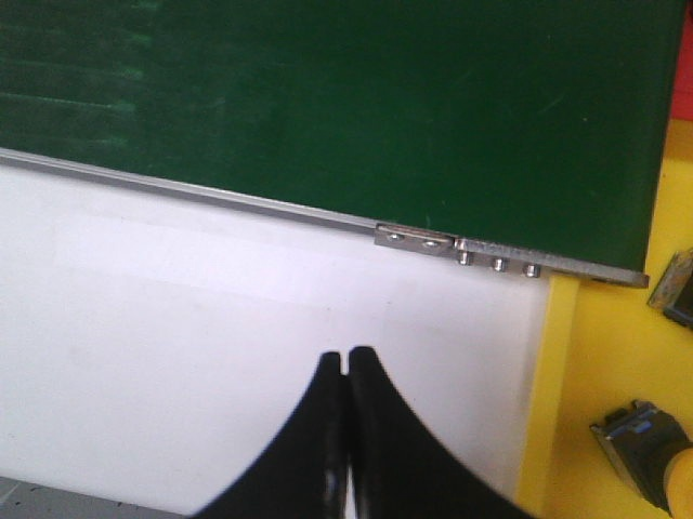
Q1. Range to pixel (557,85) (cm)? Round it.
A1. ~22 cm.

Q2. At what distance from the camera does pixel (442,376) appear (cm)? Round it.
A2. ~28 cm.

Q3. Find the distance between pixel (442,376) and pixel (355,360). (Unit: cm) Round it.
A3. ~19 cm.

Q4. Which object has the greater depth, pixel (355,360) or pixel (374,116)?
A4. Pixel (374,116).

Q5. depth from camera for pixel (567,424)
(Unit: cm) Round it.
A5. ~28 cm.

